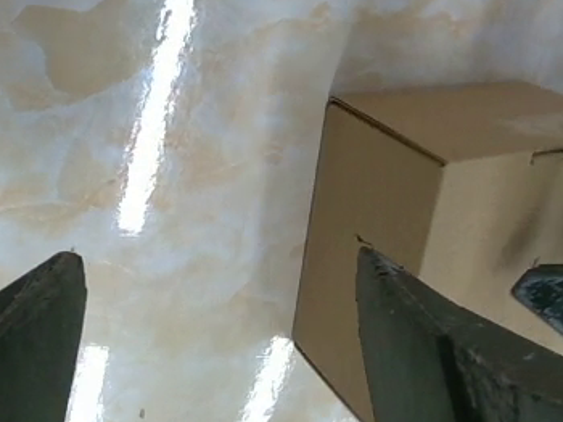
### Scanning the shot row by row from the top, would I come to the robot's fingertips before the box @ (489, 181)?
no

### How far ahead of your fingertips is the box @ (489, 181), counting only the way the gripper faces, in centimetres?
4.3

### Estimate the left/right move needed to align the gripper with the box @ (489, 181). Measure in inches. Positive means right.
+3.2

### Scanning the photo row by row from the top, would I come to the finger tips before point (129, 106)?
no

